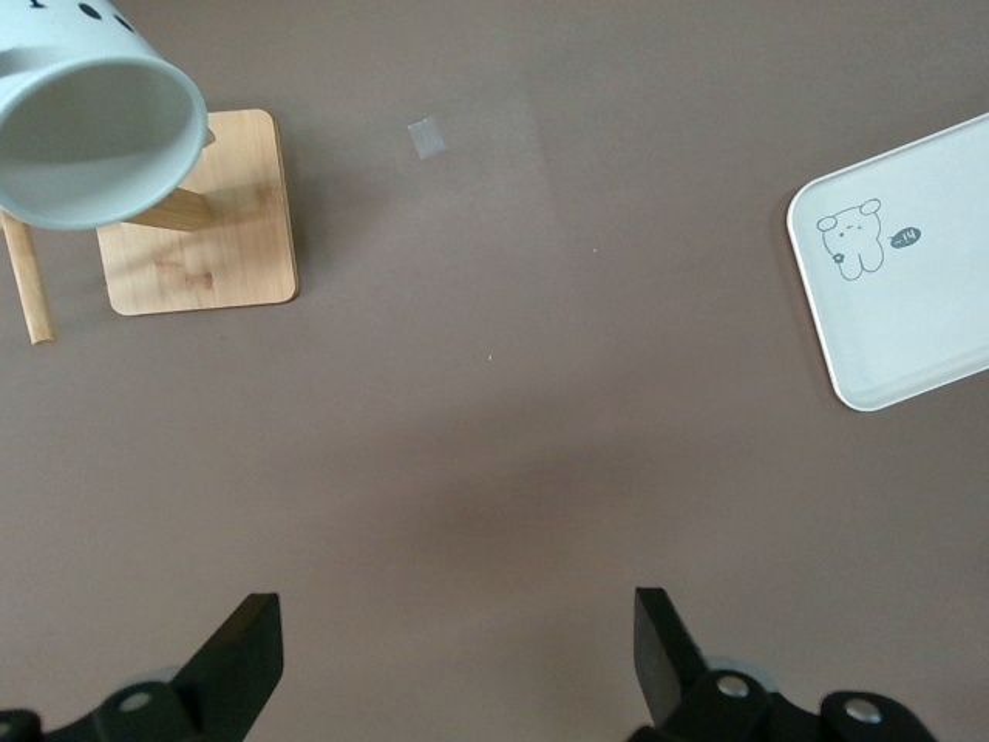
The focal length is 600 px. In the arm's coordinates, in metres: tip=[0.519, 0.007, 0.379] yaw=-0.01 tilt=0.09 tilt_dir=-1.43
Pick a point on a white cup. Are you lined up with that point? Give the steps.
White cup: pixel (104, 124)
Where the gripper would land: (481, 370)
Gap right in the image ≈ -0.145 m
Gap up in the image ≈ 0.151 m
Image right, in the arm's axes = (cos(yaw), sin(yaw)) = (cos(-0.01), sin(-0.01)) = (1.000, -0.010)
Image up, in the arm's axes = (-sin(yaw), cos(yaw)) = (0.010, 1.000)
Move = gap right × image right + gap up × image up = -0.145 × (1.000, -0.010) + 0.151 × (0.010, 1.000) = (-0.143, 0.152) m
New position = tip + move = (0.519, 0.007) + (-0.143, 0.152) = (0.376, 0.159) m
Distance to move = √((-0.143)² + 0.152²) = 0.209 m
Lined up (within 0.02 m)? 0.209 ≥ 0.02, so no
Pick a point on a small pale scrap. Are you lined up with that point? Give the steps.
Small pale scrap: pixel (424, 132)
Where the gripper would land: (481, 370)
Gap right in the image ≈ -0.044 m
Gap up in the image ≈ 0.206 m
Image right, in the arm's axes = (cos(yaw), sin(yaw)) = (cos(-0.01), sin(-0.01)) = (1.000, -0.010)
Image up, in the arm's axes = (-sin(yaw), cos(yaw)) = (0.010, 1.000)
Move = gap right × image right + gap up × image up = -0.044 × (1.000, -0.010) + 0.206 × (0.010, 1.000) = (-0.042, 0.206) m
New position = tip + move = (0.519, 0.007) + (-0.042, 0.206) = (0.477, 0.213) m
Distance to move = √((-0.042)² + 0.206²) = 0.210 m
Lined up (within 0.02 m)? 0.210 ≥ 0.02, so no
